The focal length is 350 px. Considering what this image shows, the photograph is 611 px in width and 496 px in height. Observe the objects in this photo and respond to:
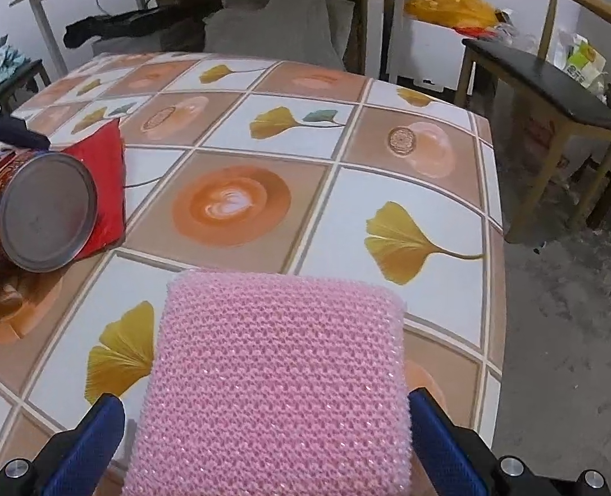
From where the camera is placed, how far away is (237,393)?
0.087 meters

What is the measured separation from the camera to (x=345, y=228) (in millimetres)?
174

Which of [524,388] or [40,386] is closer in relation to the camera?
[40,386]

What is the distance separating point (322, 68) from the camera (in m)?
0.332

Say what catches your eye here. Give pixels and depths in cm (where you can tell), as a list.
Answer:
- wooden chair (546,93)
- can (1,193): 11.5 cm
- pink sponge (270,424): 8.1 cm

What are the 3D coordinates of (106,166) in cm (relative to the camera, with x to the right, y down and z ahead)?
(-13.2, -6.1, 20.4)

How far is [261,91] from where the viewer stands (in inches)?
11.54

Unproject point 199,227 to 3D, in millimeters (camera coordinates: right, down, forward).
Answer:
(-56, -12, 179)

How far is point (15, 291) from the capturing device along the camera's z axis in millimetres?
153

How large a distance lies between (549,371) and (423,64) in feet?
4.115

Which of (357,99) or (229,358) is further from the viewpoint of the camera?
(357,99)

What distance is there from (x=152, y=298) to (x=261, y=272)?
0.053 metres

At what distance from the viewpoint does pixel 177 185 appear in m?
0.205

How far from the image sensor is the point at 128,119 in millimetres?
279

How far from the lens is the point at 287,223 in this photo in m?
0.178

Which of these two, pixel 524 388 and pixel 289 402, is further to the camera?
pixel 524 388

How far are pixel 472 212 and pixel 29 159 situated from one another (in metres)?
0.242

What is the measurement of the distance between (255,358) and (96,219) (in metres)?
0.149
